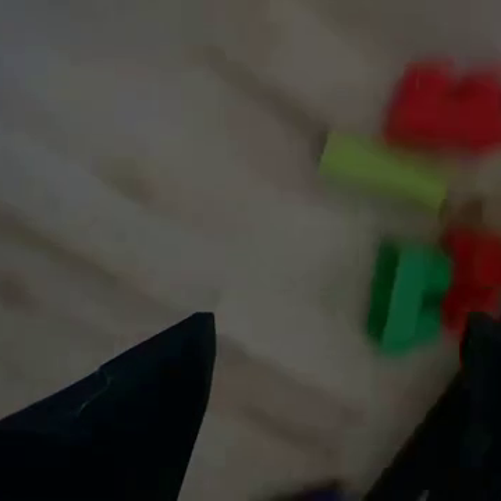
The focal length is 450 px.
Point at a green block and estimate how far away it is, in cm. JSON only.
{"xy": [358, 160], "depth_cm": 24.7}
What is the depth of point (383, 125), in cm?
26.0
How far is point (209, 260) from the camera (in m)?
0.268
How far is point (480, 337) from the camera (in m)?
0.093
